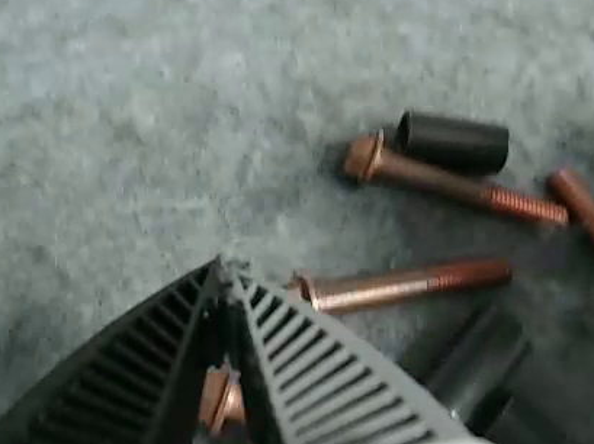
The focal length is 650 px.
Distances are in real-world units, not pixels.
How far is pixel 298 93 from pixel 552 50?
105 mm

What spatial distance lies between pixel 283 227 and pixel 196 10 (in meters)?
0.099

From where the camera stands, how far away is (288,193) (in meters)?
0.209

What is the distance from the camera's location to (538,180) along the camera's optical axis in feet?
0.737

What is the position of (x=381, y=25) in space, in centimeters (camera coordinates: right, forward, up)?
(3.3, 25.3, 7.7)

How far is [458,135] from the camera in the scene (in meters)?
0.211

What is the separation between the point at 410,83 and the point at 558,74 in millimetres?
59

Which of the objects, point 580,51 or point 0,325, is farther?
point 580,51

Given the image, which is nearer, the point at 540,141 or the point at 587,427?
the point at 587,427

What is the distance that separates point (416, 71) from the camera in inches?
9.56

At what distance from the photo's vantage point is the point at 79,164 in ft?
0.669

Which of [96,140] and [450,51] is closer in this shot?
[96,140]

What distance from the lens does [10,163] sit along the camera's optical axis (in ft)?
0.660

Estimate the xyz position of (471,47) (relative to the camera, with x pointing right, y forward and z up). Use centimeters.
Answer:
(6.7, 25.3, 6.8)

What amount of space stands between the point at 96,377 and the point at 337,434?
0.114 feet

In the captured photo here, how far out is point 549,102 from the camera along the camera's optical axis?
0.243m

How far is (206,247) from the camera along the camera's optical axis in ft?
0.643
